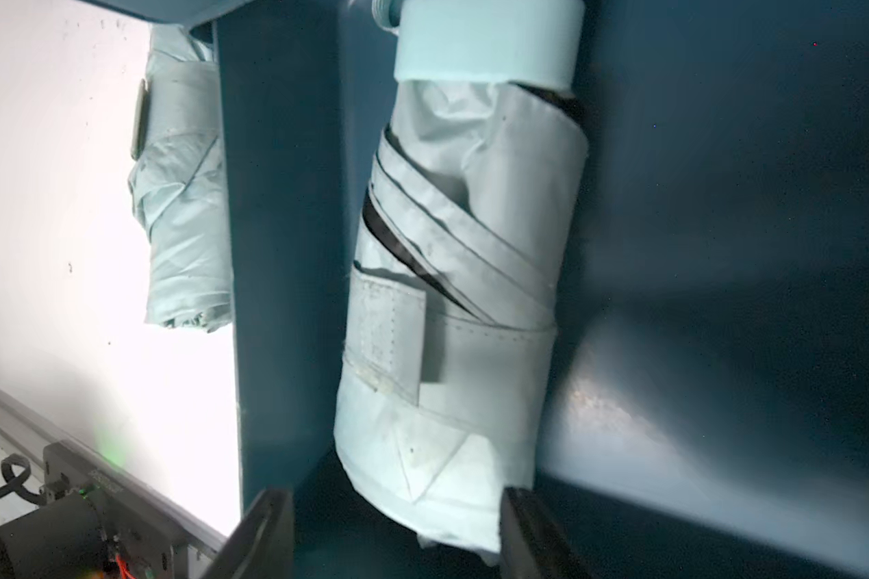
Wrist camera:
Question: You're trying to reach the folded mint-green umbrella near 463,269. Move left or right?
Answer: right

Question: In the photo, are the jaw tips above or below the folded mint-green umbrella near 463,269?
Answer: below

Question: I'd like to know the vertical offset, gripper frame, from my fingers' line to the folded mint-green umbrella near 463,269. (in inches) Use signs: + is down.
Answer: -1.1

